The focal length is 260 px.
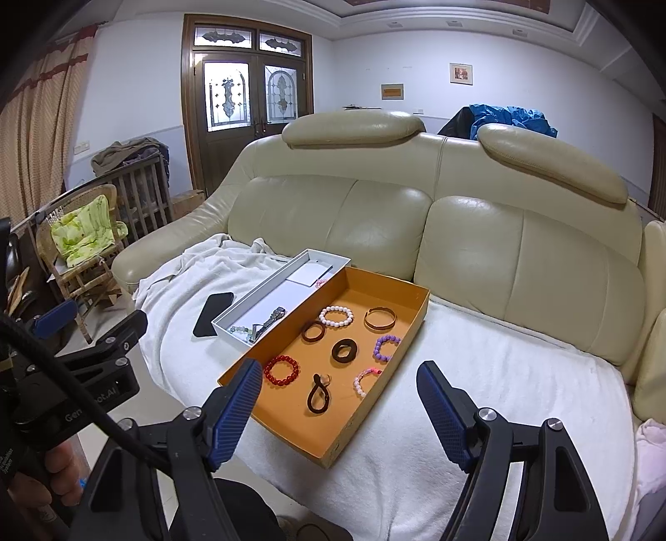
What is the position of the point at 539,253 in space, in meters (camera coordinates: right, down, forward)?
(0.451, -0.091, 0.437)

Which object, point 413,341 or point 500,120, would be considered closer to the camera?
point 413,341

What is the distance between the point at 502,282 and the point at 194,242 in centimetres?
96.7

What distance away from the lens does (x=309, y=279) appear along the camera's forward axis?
2.066ft

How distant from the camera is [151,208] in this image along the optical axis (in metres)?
1.532

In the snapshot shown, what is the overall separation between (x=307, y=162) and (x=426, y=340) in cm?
73.7

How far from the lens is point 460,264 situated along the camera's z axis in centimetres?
54.0

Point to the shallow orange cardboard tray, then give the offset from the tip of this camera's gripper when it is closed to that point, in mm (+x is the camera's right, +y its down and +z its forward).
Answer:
(410, 329), offset (120, 22, 283)

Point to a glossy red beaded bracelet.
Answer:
(281, 369)

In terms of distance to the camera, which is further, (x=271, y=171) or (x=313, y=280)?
(x=271, y=171)

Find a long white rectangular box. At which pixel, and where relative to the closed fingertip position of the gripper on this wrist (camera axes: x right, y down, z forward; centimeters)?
[333, 261], offset (-1.1, -12.1, 53.4)

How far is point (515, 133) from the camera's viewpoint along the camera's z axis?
473 mm

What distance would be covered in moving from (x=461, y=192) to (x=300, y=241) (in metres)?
0.485

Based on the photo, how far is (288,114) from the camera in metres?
3.083

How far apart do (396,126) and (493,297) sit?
0.568 m

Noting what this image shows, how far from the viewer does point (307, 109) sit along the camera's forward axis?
323.9 centimetres

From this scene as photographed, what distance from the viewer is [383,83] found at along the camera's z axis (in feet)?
9.898

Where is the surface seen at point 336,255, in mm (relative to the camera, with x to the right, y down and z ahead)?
(-3, -100, 655)

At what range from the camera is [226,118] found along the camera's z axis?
2.333 meters

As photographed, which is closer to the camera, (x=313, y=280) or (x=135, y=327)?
(x=135, y=327)
